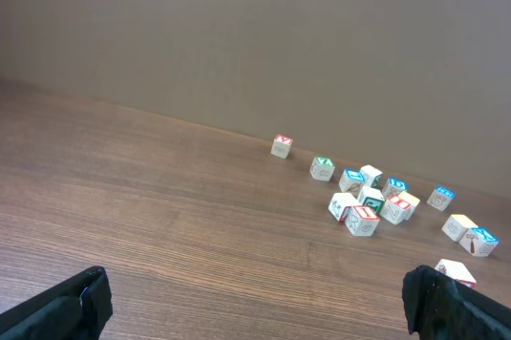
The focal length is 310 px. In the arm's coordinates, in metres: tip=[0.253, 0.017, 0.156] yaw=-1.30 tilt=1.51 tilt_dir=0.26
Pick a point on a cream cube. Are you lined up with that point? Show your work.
Cream cube: pixel (343, 201)
Going straight down, the gripper lands: below the image
Offset right in the image ~ 0.153 m
Offset up in the image ~ 0.298 m
Image right, in the arm's axes = (cos(yaw), sin(yaw)) = (cos(-1.30), sin(-1.30)) = (0.267, -0.964)
Image up, in the arm's axes = (-sin(yaw), cos(yaw)) = (0.964, 0.267)
Move = offset right * image right + offset up * image up = 0.153 * (0.267, -0.964) + 0.298 * (0.964, 0.267) = (0.328, -0.068) m
Goal = tip + move = (0.253, 0.017) + (0.328, -0.068) = (0.581, -0.051) m
Distance to move = sqrt(0.328**2 + (-0.068)**2) = 0.335 m
Lined up (within 0.02 m)? 0.335 >= 0.02, so no
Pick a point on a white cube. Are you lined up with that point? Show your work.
White cube: pixel (454, 268)
Going straight down, the gripper lands: below the image
Offset right in the image ~ 0.270 m
Offset up in the image ~ 0.195 m
Image right, in the arm's axes = (cos(yaw), sin(yaw)) = (cos(-1.30), sin(-1.30)) = (0.267, -0.964)
Image up, in the arm's axes = (-sin(yaw), cos(yaw)) = (0.964, 0.267)
Move = offset right * image right + offset up * image up = 0.270 * (0.267, -0.964) + 0.195 * (0.964, 0.267) = (0.260, -0.208) m
Goal = tip + move = (0.253, 0.017) + (0.260, -0.208) = (0.513, -0.191) m
Distance to move = sqrt(0.260**2 + (-0.208)**2) = 0.333 m
Lined up (within 0.02 m)? 0.333 >= 0.02, so no
